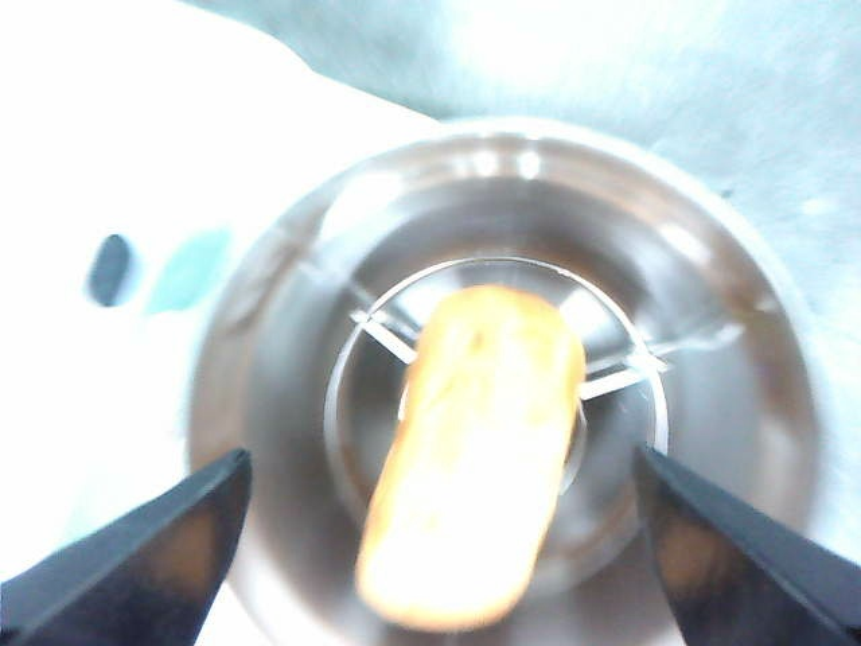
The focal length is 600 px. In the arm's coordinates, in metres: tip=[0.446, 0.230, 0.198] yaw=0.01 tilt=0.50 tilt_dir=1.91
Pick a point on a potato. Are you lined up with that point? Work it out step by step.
Potato: pixel (472, 451)
Spot straight below the gripper: (463, 451)
Error right in the image ≈ 0.003 m
Error up in the image ≈ 0.000 m
Image right, in the arm's axes = (cos(yaw), sin(yaw)) = (cos(0.01), sin(0.01)) = (1.000, 0.010)
Image up, in the arm's axes = (-sin(yaw), cos(yaw)) = (-0.010, 1.000)
Move = error right * image right + error up * image up = 0.003 * (1.000, 0.010) + 0.000 * (-0.010, 1.000) = (0.003, 0.000) m
Target = tip + move = (0.446, 0.230) + (0.003, 0.000) = (0.449, 0.230) m
Distance to move = sqrt(0.003^2 + 0.000^2) = 0.003 m
Lined up (within 0.02 m)? 0.003 < 0.02, so yes
